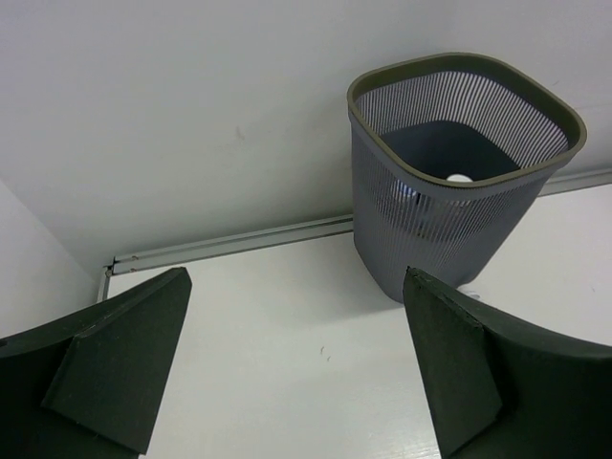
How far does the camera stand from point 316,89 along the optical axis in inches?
22.71

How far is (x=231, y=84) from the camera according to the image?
1.789 feet

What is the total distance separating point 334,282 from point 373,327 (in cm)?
10.5

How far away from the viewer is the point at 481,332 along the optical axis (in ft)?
0.269

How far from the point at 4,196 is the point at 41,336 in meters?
0.663

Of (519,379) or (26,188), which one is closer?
(519,379)

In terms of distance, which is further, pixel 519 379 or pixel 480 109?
pixel 480 109

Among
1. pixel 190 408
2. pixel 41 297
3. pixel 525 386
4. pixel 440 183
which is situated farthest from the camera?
pixel 41 297

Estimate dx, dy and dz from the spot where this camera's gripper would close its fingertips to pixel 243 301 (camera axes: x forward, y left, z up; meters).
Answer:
(0.496, 0.107, -0.105)

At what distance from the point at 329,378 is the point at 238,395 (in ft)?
0.446

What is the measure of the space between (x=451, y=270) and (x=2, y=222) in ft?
2.257

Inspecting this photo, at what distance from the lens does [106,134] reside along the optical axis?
0.564 m

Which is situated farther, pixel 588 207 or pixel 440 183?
pixel 588 207

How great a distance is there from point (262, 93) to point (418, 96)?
0.238 m

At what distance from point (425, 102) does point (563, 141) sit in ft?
0.672

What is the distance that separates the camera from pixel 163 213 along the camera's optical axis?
0.706 metres

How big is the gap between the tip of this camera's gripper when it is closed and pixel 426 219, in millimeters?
330

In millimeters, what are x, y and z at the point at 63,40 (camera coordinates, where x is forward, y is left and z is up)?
(461, 305, 235)

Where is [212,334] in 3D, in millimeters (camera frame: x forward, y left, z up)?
(610, 158, -170)

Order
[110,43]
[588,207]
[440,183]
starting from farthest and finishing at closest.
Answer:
[588,207] > [110,43] > [440,183]

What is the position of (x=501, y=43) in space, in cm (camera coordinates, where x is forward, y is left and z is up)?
(57.9, -30.0, 29.1)

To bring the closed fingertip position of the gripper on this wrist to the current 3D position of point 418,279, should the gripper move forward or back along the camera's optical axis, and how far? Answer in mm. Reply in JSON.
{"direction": "back", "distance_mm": 19}

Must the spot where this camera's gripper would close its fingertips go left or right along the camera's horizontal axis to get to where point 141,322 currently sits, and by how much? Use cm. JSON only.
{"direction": "left", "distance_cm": 4.2}

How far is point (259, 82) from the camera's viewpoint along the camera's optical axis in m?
0.551

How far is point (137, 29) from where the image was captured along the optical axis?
467 mm

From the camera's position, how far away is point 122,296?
0.109 metres

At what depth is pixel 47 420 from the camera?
0.071m
